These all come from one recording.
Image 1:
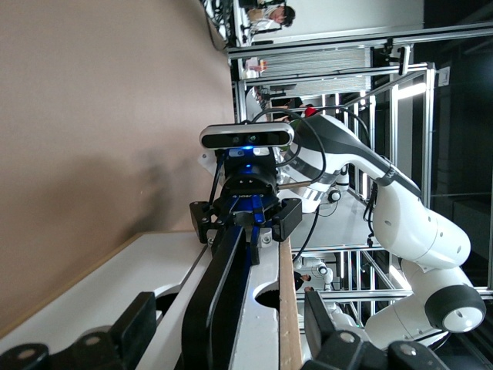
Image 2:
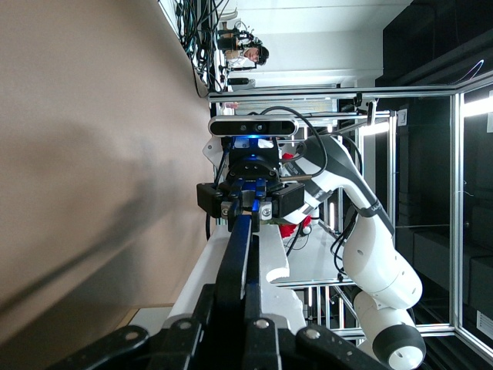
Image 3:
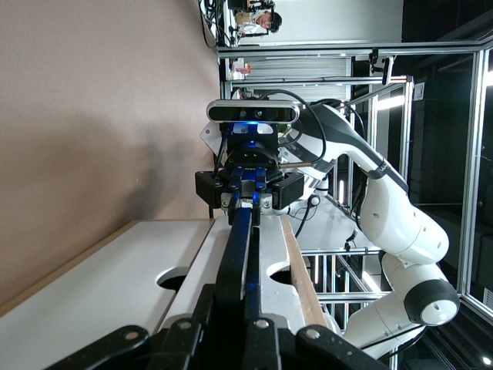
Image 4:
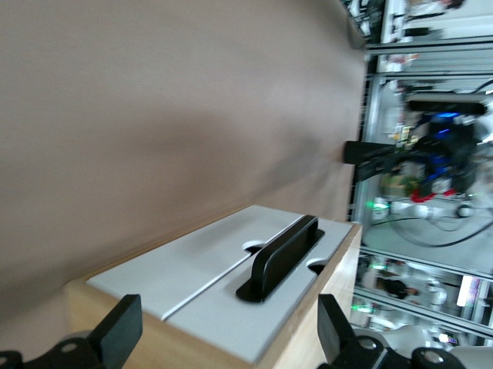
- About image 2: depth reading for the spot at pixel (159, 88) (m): 0.583
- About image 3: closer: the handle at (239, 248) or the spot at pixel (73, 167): handle at (239, 248)
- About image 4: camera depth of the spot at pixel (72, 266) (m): 0.283
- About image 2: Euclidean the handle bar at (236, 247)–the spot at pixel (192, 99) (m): 0.870
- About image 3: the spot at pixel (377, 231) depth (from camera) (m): 0.539
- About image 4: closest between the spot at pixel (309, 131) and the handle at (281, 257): handle at (281, 257)
